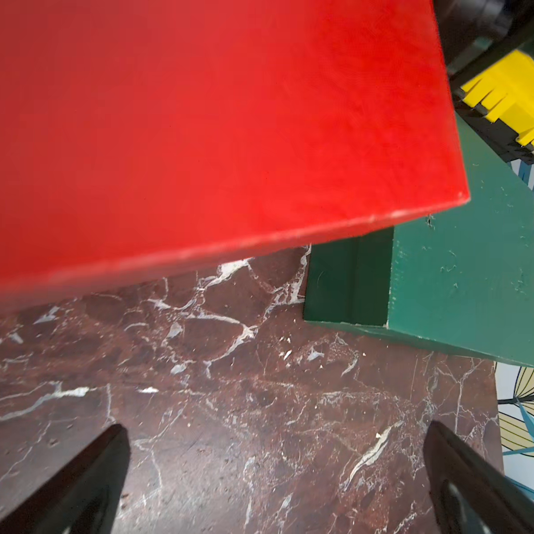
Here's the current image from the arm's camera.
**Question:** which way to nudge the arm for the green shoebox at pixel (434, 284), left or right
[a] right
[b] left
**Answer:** a

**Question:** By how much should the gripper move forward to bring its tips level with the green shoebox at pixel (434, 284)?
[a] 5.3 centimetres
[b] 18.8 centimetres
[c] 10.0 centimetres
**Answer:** b

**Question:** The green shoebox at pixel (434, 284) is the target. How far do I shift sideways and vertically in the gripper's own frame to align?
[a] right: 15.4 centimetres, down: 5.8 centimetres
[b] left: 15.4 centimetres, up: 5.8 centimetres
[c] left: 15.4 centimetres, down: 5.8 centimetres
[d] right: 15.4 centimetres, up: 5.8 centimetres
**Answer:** a

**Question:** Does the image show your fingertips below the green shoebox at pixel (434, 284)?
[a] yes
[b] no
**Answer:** a

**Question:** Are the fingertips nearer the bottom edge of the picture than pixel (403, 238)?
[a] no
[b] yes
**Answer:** b

